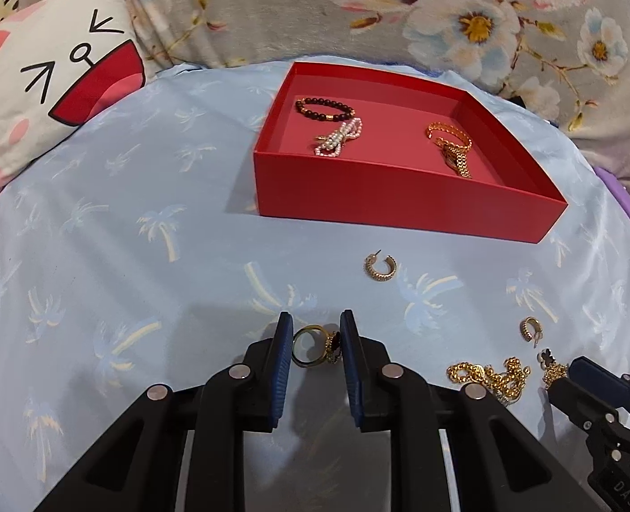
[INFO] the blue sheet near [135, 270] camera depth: 14.2 cm
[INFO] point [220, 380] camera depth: 7.4 cm
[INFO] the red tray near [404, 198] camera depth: 15.9 cm
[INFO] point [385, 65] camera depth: 39.0 cm
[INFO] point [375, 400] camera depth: 7.0 cm
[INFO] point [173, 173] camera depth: 20.3 cm
